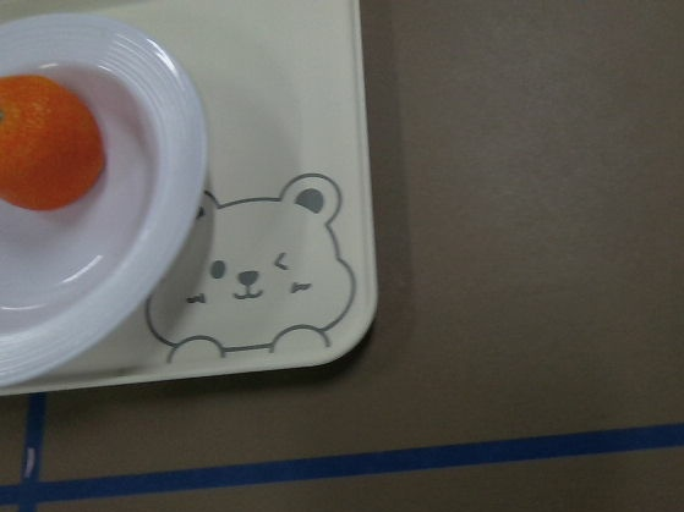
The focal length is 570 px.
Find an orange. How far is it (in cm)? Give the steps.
Location: (53, 159)
Opposite edges: (52, 81), (52, 208)
Size in the image = 208 - 81 = 127 px
Real size ~ 6.9 cm
Depth = focal length * real size / size in the image = 570 * 6.9 / 127 = 31.0 cm
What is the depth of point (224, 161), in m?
0.329
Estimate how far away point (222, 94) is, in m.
0.342
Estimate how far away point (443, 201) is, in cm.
30.7
